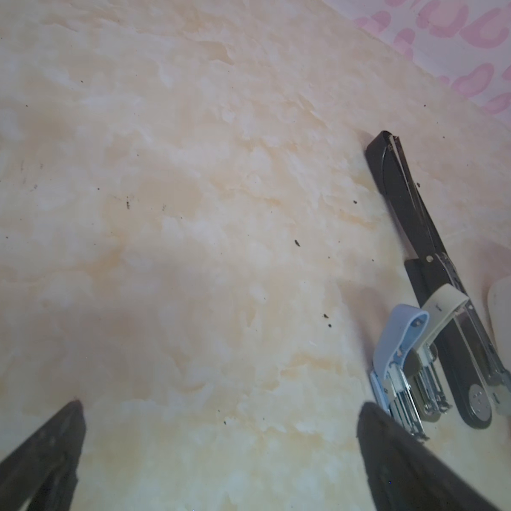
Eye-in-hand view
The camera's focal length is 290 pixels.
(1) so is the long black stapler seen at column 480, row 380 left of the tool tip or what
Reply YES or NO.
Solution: NO
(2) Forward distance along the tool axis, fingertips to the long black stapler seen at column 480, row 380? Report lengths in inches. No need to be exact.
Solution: Around 5 in to go.
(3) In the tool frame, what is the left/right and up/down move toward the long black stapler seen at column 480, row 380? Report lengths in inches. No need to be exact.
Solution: Move 9 in to the right and 5 in down.
